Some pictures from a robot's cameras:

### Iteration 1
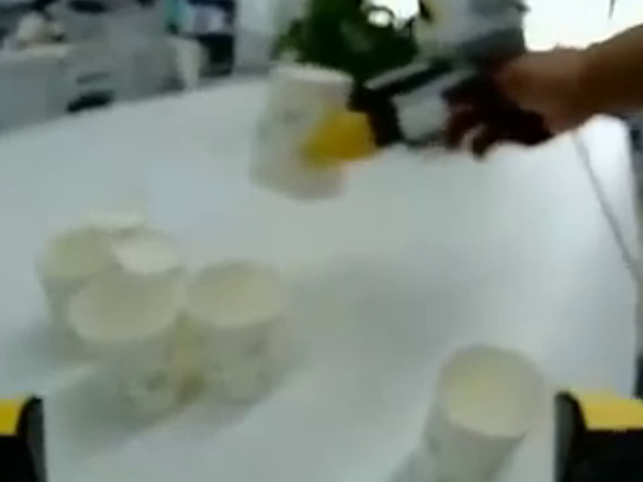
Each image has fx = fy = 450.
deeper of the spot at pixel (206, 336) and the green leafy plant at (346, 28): the green leafy plant at (346, 28)
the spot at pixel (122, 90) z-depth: 64 inches
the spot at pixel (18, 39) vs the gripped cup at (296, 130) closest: the gripped cup at (296, 130)

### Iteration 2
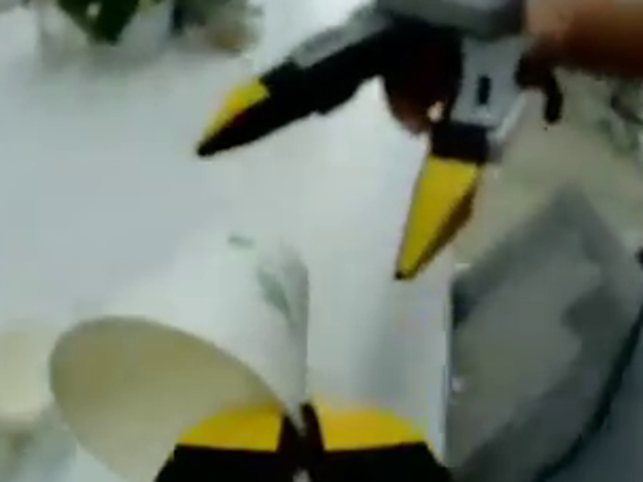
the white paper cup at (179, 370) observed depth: 4 inches
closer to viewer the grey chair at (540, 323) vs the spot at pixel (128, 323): the spot at pixel (128, 323)
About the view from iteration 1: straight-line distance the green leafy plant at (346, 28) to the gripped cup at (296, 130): 21 inches
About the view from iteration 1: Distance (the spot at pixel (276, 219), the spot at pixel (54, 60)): 32 inches

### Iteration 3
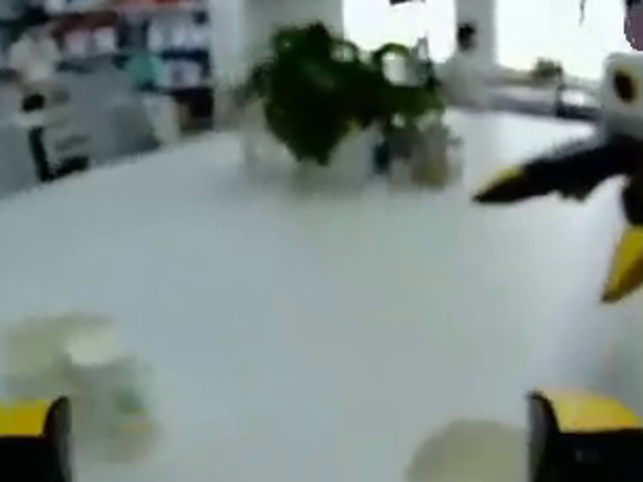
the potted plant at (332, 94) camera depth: 29 inches
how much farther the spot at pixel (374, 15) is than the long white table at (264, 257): 185 inches
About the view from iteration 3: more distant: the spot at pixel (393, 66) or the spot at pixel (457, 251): the spot at pixel (393, 66)
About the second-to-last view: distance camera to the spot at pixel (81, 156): 20 inches

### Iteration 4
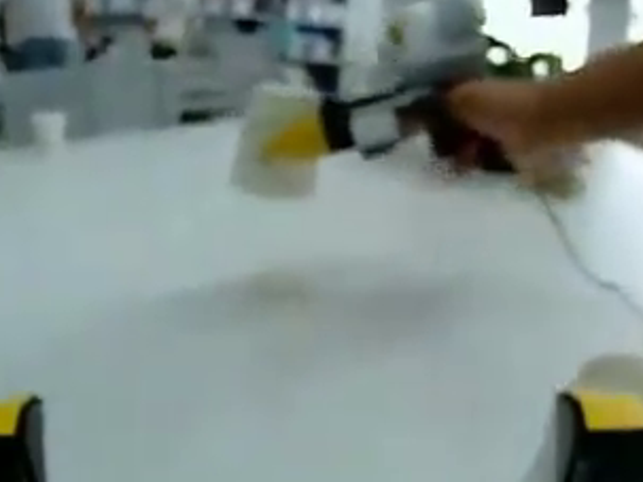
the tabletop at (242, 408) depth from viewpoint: 12 inches

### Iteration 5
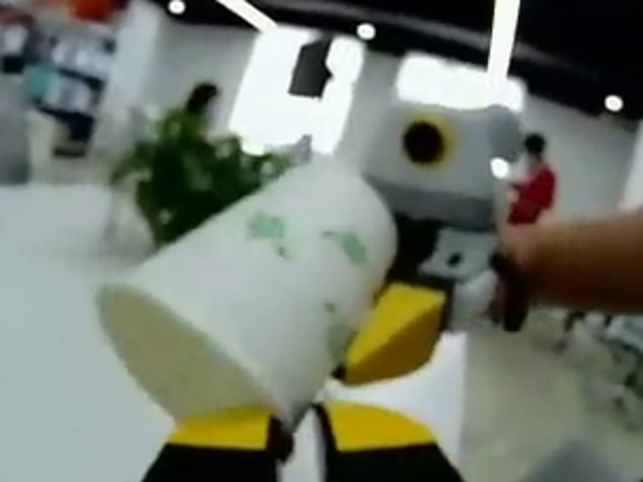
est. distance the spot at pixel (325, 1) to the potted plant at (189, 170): 185 inches
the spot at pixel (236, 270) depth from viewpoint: 4 inches
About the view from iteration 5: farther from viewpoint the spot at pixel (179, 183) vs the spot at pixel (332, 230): the spot at pixel (179, 183)
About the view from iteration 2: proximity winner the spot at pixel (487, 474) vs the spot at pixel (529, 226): the spot at pixel (487, 474)
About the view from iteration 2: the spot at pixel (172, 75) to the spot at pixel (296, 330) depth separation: 22 inches
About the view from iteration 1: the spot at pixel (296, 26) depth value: 32 inches
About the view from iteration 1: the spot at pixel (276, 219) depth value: 22 inches
